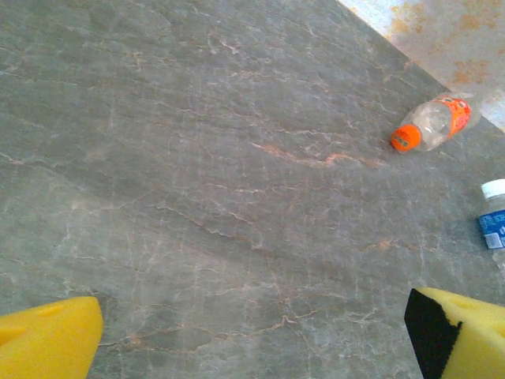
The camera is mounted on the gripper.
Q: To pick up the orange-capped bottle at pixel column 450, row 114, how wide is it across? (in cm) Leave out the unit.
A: 5.5
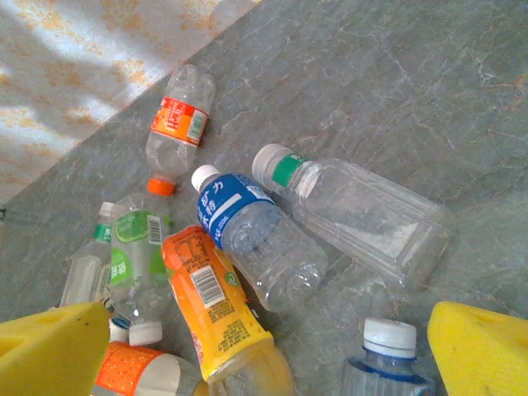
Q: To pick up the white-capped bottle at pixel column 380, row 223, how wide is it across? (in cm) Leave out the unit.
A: 5.7
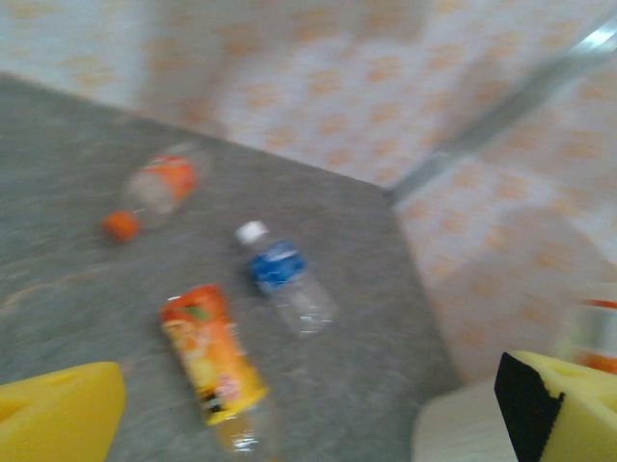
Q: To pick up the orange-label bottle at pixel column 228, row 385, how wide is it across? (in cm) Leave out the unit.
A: 5.4
